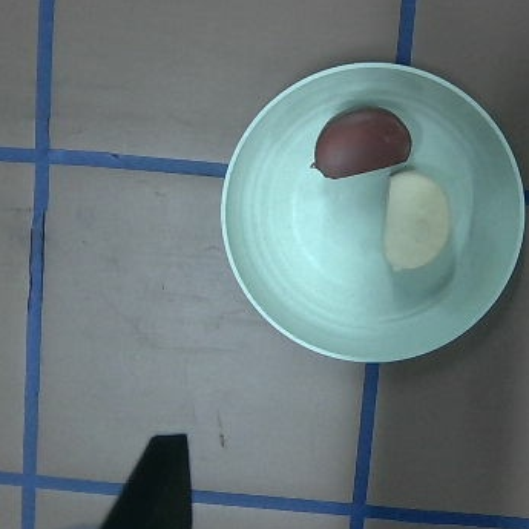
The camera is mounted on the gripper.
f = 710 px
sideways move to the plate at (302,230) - Left 43 millimeters.
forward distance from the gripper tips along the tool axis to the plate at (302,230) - 334 millimeters.
